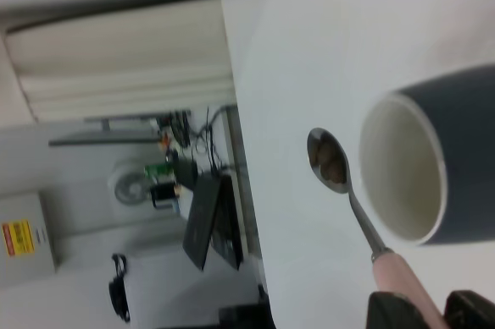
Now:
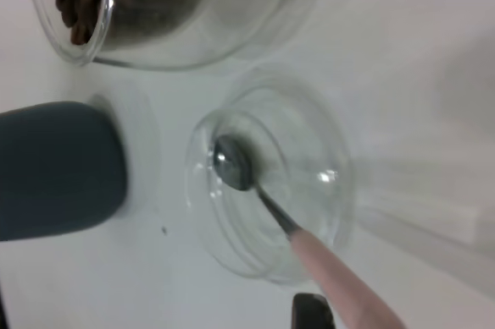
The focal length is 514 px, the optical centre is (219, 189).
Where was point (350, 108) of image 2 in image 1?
out of view
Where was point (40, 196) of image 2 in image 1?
out of view
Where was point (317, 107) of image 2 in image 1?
out of view
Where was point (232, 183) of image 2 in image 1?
out of view
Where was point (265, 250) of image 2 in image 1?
out of view
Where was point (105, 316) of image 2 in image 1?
hidden
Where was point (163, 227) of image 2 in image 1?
out of view
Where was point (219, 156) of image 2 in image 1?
out of view
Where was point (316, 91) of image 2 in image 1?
out of view
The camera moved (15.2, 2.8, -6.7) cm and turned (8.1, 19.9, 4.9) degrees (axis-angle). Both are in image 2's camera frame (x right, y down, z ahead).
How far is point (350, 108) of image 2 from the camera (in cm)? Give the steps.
Match in image 1: out of view, so can't triangulate
Estimated depth ≈ 18.6 cm
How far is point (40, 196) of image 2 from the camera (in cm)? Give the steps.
Match in image 1: out of view, so can't triangulate
Estimated depth ≈ 32.2 cm
